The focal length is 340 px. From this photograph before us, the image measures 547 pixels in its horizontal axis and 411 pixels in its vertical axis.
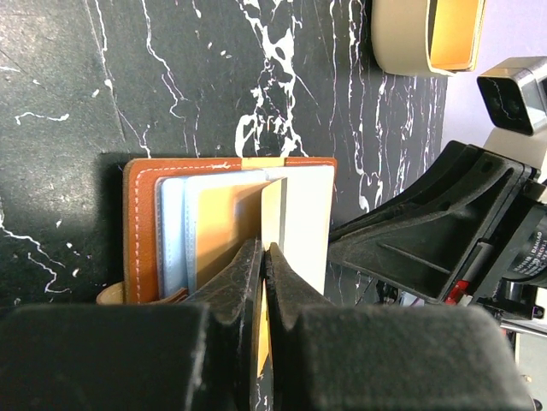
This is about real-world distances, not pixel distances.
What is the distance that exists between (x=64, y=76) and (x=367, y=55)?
9.14 inches

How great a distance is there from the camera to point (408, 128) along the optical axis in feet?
1.30

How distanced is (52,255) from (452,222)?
210 millimetres

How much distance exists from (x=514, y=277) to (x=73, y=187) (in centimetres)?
27.2

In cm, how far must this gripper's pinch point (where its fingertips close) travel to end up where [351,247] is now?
9.5

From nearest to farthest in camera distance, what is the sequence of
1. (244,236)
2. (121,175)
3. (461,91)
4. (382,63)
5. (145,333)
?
1. (145,333)
2. (121,175)
3. (244,236)
4. (382,63)
5. (461,91)

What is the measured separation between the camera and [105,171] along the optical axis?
0.11 metres

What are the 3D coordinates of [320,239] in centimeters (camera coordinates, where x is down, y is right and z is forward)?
(2.0, 3.3, 21.1)

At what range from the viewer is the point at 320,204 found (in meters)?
0.20

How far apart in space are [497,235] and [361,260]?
8.4 centimetres

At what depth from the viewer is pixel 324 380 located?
0.03m

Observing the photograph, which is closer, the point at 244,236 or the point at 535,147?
the point at 244,236

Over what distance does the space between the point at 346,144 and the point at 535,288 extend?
295 mm

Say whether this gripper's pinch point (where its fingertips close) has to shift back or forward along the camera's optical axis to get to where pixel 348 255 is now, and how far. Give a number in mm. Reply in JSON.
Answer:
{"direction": "forward", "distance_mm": 76}

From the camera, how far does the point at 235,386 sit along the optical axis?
0.204 feet

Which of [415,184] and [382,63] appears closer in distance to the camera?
[415,184]

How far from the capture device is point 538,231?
0.684 feet

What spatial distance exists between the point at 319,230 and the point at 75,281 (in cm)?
13.9

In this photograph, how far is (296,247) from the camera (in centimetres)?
18.9

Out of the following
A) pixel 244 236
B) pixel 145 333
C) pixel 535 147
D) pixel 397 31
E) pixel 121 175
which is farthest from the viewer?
pixel 397 31

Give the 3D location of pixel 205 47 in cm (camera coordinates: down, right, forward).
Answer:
(-6.3, -2.4, 13.0)

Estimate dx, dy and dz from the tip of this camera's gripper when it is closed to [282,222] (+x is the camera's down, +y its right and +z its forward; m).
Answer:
(-0.012, 0.009, 0.020)

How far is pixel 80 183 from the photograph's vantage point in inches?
3.93

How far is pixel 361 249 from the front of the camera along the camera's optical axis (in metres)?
0.22

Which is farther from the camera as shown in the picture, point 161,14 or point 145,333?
point 161,14

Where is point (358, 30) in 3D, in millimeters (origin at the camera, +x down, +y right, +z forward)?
(-129, 66, 241)

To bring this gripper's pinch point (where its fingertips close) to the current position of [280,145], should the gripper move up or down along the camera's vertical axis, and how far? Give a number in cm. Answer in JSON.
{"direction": "up", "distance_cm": 5.3}
